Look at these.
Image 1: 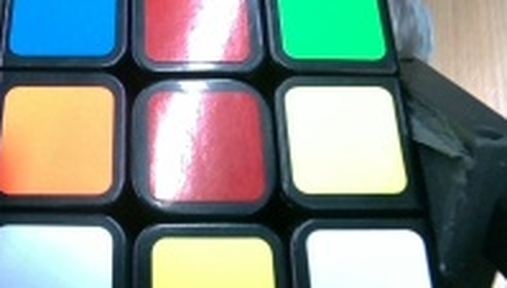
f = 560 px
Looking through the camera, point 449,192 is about 8 centimetres away.
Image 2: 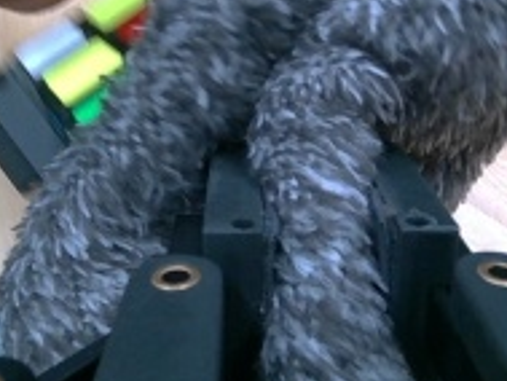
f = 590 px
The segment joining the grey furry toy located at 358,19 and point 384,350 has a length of 5 centimetres.
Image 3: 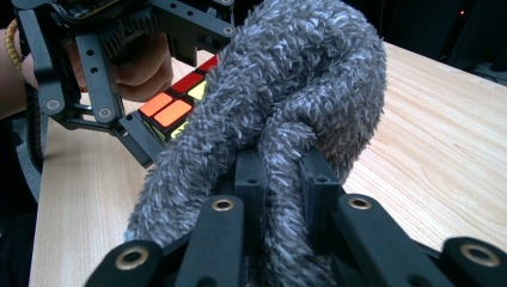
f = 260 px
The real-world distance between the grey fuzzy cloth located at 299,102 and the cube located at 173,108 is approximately 7 centimetres.
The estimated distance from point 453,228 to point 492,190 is 7 centimetres.
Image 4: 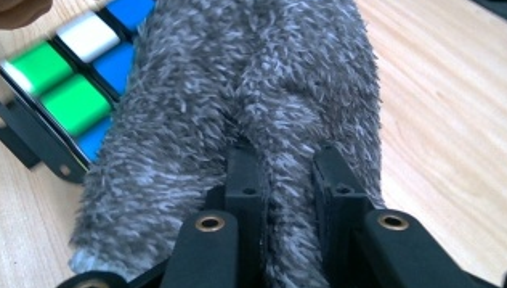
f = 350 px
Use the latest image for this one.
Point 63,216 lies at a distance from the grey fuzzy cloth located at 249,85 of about 16 centimetres.
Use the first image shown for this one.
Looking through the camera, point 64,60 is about 8 centimetres away.
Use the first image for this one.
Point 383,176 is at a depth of 9 centimetres.
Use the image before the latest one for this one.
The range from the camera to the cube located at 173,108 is 13 centimetres.
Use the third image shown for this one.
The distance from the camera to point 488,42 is 138 centimetres.
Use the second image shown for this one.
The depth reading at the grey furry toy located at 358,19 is 8 centimetres.
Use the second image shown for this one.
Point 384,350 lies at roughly 7 centimetres from the camera.
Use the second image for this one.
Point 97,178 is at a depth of 9 centimetres.
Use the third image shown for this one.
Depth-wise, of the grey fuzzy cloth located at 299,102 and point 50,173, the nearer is the grey fuzzy cloth located at 299,102.
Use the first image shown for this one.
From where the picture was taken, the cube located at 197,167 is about 8 centimetres away.
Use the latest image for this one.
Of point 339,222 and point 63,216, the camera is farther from point 63,216.
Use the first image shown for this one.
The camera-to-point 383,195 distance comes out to 8 centimetres.
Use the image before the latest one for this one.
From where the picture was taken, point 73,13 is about 13 centimetres away.
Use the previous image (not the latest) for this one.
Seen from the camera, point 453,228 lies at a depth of 22 centimetres.
